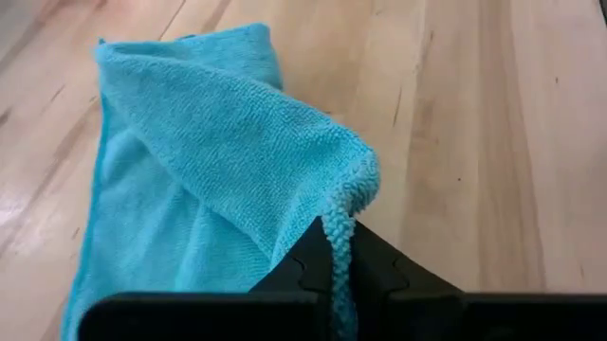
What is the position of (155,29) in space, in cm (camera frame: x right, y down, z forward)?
(-13.6, -13.0, 27.5)

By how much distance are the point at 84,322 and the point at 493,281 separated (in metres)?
0.18

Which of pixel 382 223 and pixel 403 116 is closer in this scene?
pixel 382 223

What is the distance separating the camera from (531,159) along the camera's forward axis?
0.20 meters

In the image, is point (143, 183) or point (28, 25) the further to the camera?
point (28, 25)

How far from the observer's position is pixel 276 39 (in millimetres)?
260

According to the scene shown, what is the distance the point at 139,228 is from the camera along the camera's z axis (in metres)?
0.18

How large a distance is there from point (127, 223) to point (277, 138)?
11.4 centimetres

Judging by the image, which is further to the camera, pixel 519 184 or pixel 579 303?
pixel 519 184

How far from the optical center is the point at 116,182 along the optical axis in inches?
7.92

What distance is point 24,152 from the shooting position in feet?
0.72

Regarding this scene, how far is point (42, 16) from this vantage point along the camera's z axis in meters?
0.29

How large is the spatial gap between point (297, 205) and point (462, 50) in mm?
196

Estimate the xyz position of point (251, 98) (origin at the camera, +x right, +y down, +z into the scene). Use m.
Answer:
(-0.027, -0.037, 0.151)

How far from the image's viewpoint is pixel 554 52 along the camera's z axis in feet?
0.77

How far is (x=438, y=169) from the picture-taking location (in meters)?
0.20

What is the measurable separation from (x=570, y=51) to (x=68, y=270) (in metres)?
0.38

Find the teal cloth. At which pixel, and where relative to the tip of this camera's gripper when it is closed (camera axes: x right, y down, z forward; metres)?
[218, 170], offset (-0.056, -0.020, 0.052)
